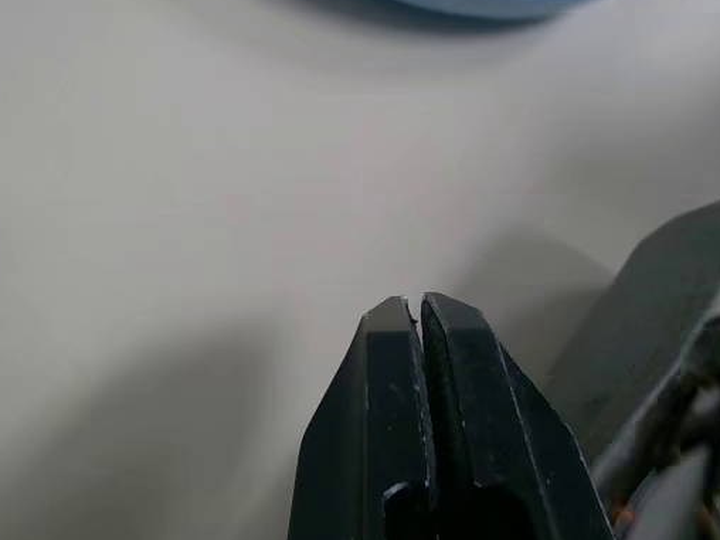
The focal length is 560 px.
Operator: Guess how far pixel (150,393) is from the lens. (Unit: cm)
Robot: 11.6 centimeters
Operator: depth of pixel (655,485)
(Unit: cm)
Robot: 12.9 centimeters
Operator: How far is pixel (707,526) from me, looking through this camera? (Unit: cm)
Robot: 12.7 centimeters
